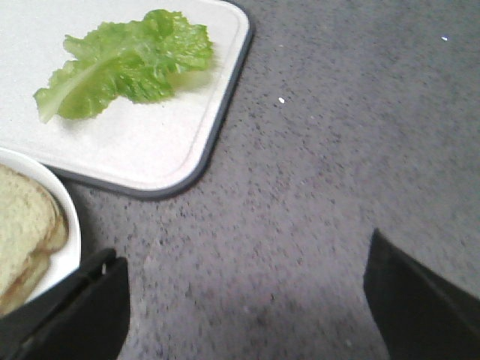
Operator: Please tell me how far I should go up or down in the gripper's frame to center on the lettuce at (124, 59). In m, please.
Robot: up: 0.05 m
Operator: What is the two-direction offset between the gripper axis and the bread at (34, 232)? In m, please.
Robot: left: 0.13 m; down: 0.04 m
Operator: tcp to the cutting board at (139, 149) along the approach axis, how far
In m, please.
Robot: 0.18 m
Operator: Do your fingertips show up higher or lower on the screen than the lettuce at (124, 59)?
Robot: lower
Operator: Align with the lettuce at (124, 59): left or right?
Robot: left
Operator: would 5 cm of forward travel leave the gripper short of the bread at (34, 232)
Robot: yes
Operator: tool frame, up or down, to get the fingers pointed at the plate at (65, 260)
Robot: down
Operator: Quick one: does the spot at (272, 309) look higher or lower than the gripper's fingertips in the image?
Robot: lower
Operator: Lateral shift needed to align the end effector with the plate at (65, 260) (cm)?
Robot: left: 11 cm
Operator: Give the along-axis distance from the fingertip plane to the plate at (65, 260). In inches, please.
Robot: 4 in
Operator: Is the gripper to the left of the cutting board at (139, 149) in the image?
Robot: no
